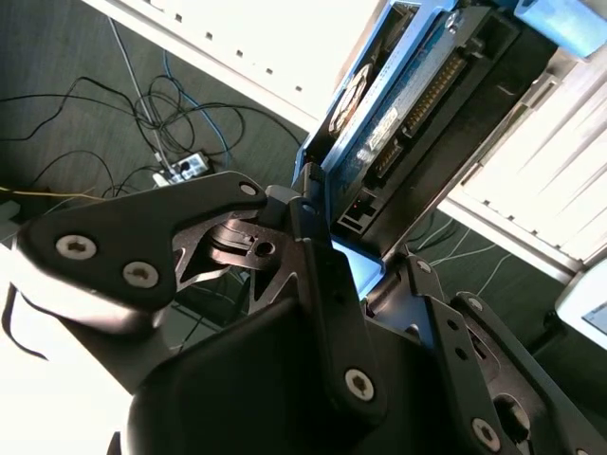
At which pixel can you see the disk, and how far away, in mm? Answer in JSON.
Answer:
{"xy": [398, 114], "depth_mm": 118}

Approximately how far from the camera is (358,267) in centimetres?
13.2

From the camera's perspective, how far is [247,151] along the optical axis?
1374 millimetres

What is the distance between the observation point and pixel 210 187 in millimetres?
104

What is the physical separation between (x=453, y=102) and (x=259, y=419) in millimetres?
98

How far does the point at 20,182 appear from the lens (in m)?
1.549

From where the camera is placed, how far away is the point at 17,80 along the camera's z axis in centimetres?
134.8

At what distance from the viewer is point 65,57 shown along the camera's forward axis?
1289mm

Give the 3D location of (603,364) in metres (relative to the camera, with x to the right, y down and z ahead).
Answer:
(1.301, 0.599, 1.602)

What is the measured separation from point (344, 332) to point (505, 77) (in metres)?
0.084

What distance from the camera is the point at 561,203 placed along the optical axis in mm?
467

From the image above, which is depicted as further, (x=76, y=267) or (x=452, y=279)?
(x=452, y=279)

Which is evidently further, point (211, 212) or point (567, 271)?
point (567, 271)

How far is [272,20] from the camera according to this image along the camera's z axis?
1.354 ft

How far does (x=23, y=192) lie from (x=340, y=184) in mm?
1879

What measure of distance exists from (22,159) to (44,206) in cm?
21.0

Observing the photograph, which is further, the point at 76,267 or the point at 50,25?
the point at 50,25

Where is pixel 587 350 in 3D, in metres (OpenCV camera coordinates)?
(1.209, 0.528, 1.571)
